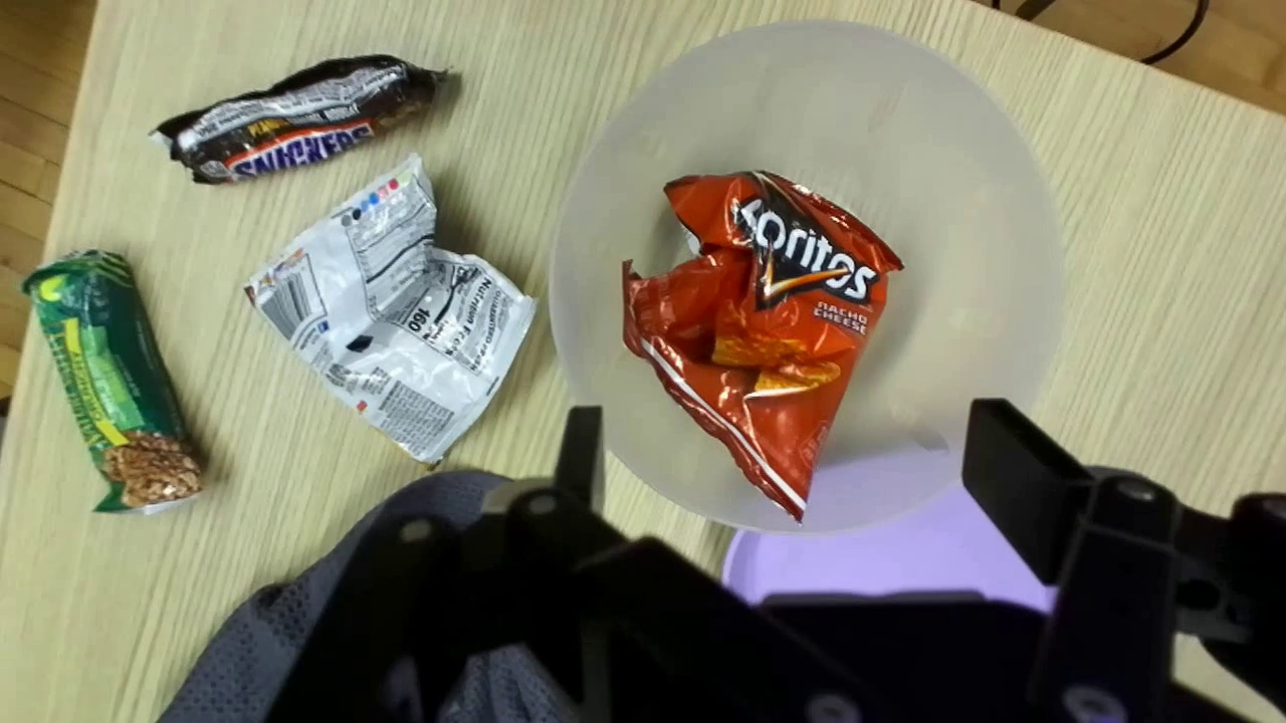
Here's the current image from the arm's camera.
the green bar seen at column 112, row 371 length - 0.14 metres
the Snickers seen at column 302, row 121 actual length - 0.13 metres
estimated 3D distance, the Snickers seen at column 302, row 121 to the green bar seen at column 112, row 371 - 0.16 metres
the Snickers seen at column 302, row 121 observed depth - 0.35 metres
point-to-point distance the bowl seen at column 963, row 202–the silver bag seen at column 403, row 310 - 0.26 metres
